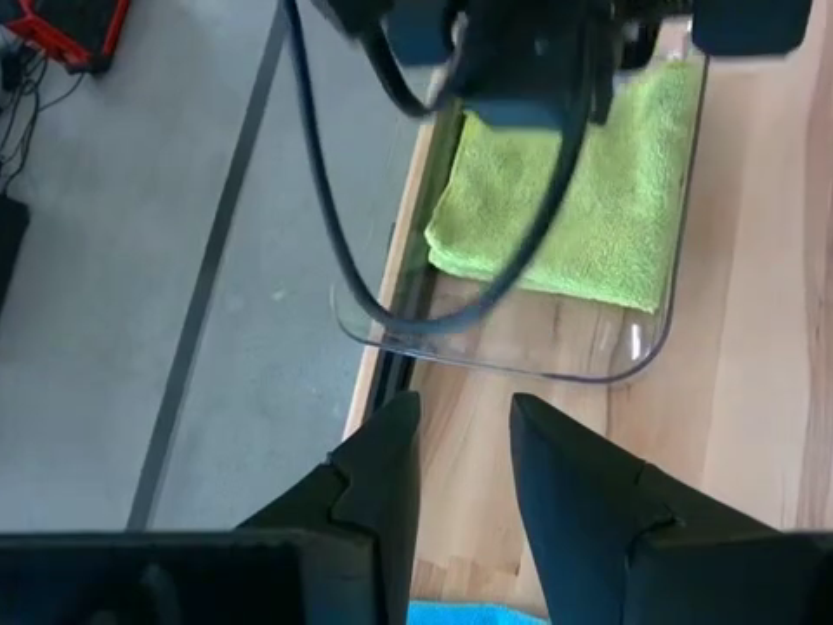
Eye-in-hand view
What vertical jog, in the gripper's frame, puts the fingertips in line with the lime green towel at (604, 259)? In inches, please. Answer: Shift 1.0 inches down.
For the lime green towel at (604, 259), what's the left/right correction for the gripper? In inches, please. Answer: 3.9 inches right, more or less.
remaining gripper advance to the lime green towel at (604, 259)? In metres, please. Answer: 0.224 metres in the pointing direction.
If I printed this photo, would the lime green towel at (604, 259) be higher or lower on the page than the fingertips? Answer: The lime green towel at (604, 259) is higher in the photo.
